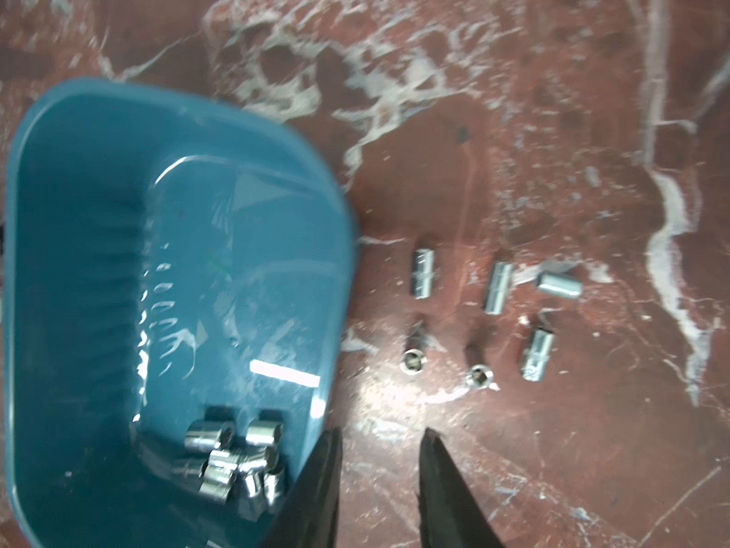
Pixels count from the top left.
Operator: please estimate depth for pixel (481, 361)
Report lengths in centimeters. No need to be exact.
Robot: Its depth is about 17 cm.
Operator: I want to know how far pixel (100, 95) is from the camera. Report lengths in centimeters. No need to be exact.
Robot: 13 cm.
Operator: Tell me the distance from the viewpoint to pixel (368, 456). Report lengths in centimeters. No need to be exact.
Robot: It's about 20 cm away.
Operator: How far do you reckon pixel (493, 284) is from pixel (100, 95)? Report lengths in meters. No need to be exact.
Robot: About 0.19 m, straight-line.
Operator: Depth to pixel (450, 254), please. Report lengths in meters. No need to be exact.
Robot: It's 0.17 m away.
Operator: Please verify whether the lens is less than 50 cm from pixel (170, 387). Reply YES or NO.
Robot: YES.
